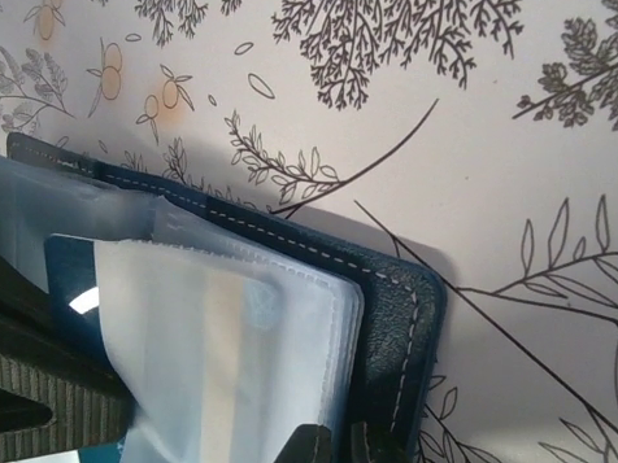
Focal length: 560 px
Prompt: Need to know the nearer one: the spot at column 0, row 62 or the spot at column 283, row 285.
Response: spot at column 283, row 285

Prompt: Farther one, the spot at column 81, row 26 or the spot at column 461, row 295?
Response: spot at column 81, row 26

Prompt: Checking: how far is the spot at column 100, row 177 from my camera right now in centimeters? Number only.
Response: 16.2

Prompt: Distance of the spot at column 503, row 151 from the lens in centimeters? Number only.
Response: 7.8

